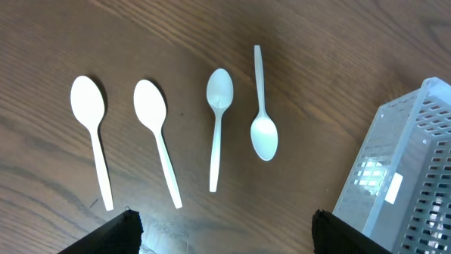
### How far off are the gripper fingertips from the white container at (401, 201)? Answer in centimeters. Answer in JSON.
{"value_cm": 37.6}

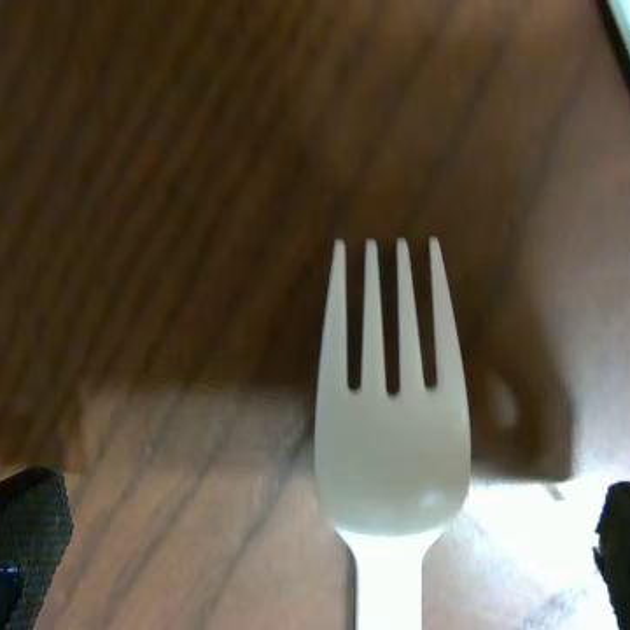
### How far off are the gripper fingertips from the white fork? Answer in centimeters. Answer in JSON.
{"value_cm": 1.8}

